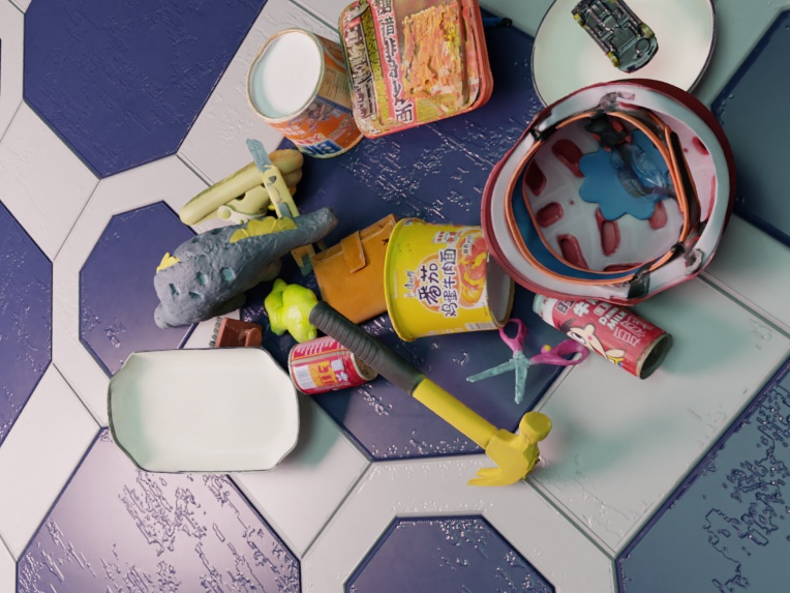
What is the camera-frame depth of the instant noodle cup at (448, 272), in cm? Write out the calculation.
Opposite edges: (383, 281), (512, 281)
Actual span parallel to the image plane ≈ 14.1 cm
Span in the image = 512 − 383 = 129 px
Focal length ≈ 950 px
Depth = focal length × actual span / span in the image = 950 × 14.1 / 129 = 103.8 cm
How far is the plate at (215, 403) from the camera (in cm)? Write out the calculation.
Opposite edges: (107, 410), (299, 410)
Actual span parallel to the image plane ≈ 24.5 cm
Span in the image = 299 − 107 = 192 px
Depth = focal length × actual span / span in the image = 950 × 24.5 / 192 = 121.2 cm
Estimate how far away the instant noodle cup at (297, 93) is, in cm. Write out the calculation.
Opposite edges: (307, 30), (307, 155)
Actual span parallel to the image plane ≈ 15.8 cm
Span in the image = 155 − 30 = 125 px
Depth = focal length × actual span / span in the image = 950 × 15.8 / 125 = 120.1 cm
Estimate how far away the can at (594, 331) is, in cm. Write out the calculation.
Opposite edges: (535, 295), (658, 366)
Actual span parallel to the image plane ≈ 14.5 cm
Span in the image = √((658 − 535)² + (366 − 295)²) = 142 px
Depth = focal length × actual span / span in the image = 950 × 14.5 / 142 = 97.0 cm
